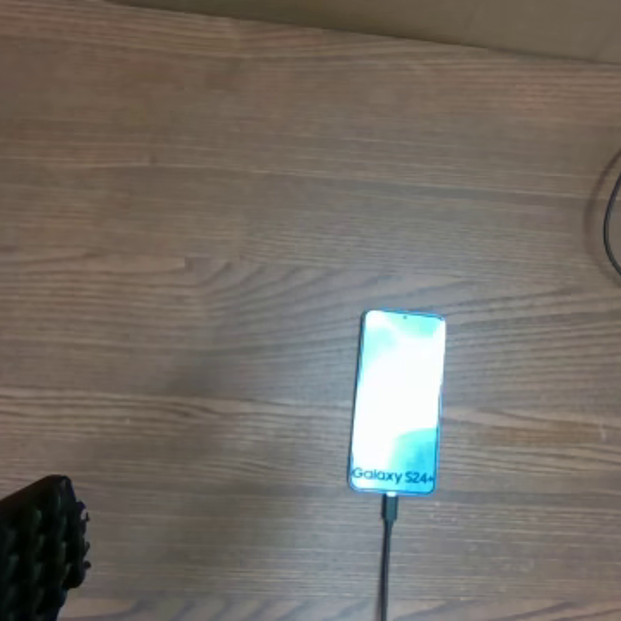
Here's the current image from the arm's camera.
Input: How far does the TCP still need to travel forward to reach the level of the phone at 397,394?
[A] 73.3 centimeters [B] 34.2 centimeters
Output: B
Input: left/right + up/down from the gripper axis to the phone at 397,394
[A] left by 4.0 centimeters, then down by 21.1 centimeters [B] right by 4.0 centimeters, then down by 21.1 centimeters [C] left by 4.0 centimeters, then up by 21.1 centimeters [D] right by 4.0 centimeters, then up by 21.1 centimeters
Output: B
